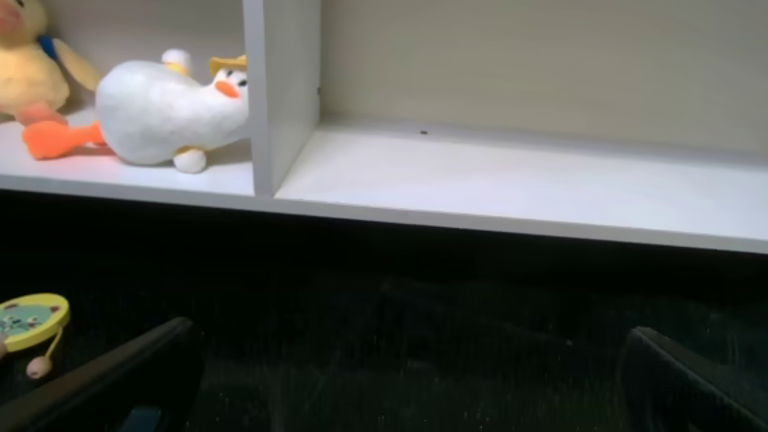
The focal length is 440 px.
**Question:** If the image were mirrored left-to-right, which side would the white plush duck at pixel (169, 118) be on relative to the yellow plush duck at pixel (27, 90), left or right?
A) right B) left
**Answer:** B) left

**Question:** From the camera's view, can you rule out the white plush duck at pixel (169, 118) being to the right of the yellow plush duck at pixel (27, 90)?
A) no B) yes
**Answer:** A) no

